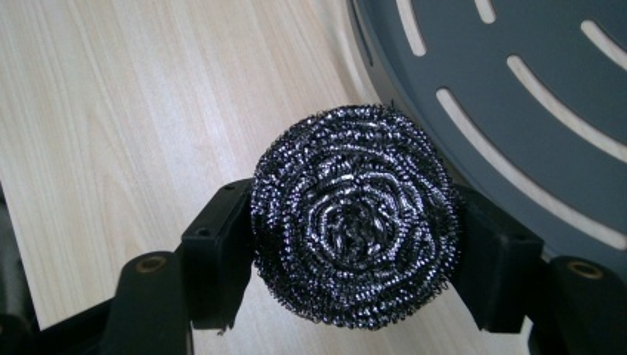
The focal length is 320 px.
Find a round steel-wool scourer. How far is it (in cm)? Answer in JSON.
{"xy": [354, 197], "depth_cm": 7.0}
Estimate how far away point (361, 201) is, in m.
0.070
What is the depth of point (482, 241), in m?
0.071
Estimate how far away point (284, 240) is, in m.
0.072
